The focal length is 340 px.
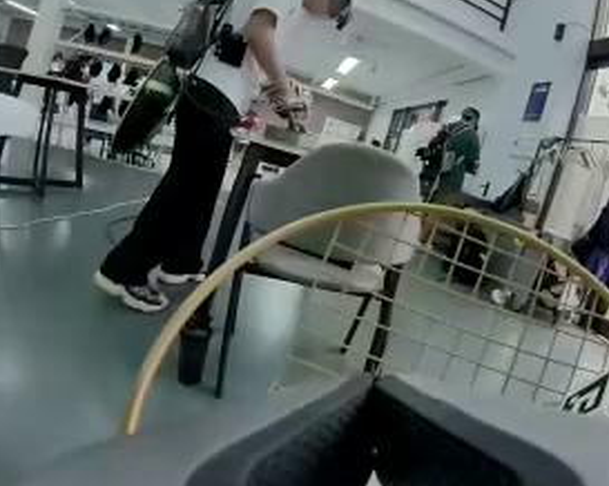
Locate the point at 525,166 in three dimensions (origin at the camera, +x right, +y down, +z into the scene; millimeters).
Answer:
(2289, -793, 2945)

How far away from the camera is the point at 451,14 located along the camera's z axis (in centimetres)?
312.4

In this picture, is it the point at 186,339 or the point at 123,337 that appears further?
the point at 123,337

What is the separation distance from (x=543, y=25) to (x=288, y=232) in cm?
448.1

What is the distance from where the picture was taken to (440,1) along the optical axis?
3073 millimetres

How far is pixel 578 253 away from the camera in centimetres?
203.3

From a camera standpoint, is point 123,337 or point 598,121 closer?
point 123,337

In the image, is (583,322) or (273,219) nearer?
(273,219)

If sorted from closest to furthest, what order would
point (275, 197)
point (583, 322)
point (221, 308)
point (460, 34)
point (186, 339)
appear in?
point (275, 197), point (186, 339), point (221, 308), point (583, 322), point (460, 34)

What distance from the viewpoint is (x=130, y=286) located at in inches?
51.10

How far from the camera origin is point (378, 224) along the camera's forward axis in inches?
29.54

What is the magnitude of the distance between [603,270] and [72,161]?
16.060 ft

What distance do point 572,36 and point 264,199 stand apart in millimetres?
3806

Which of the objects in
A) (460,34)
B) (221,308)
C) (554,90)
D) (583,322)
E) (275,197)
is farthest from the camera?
(460,34)

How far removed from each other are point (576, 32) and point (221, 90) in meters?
3.70

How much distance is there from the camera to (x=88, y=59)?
11.941 ft

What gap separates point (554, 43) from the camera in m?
2.64

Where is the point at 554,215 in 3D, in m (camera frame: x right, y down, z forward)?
(2.537, -0.252, 2.817)

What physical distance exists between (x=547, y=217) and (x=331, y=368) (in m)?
3.02

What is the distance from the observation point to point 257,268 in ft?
3.11

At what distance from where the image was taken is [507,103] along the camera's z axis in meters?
3.36

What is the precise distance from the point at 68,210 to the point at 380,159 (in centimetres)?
212.8

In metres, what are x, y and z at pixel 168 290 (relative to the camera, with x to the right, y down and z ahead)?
(-0.608, 0.216, 1.491)
